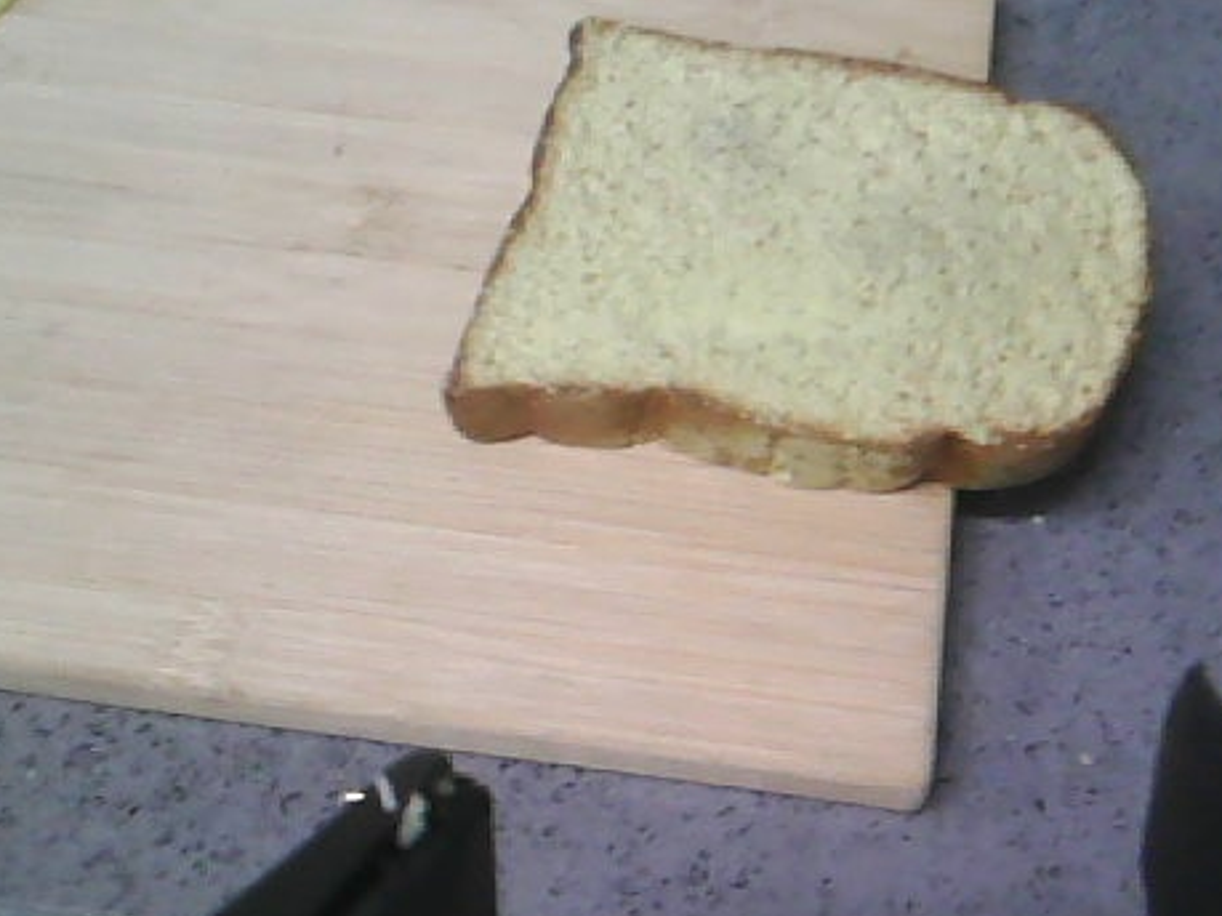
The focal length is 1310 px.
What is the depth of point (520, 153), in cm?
32.9
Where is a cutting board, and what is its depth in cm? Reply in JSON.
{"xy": [240, 134], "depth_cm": 32.9}
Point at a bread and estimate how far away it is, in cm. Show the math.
Position in the image: (802, 267)
Edges: (511, 225), (1139, 324)
Apparent size = sqrt((1139 - 511)**2 + (324 - 225)**2) = 636 px
Actual size ~ 13.9 cm
Depth = focal length * actual size / apparent size = 1310 * 13.9 / 636 = 28.6 cm
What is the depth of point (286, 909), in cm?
8.6
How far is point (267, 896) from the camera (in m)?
0.088
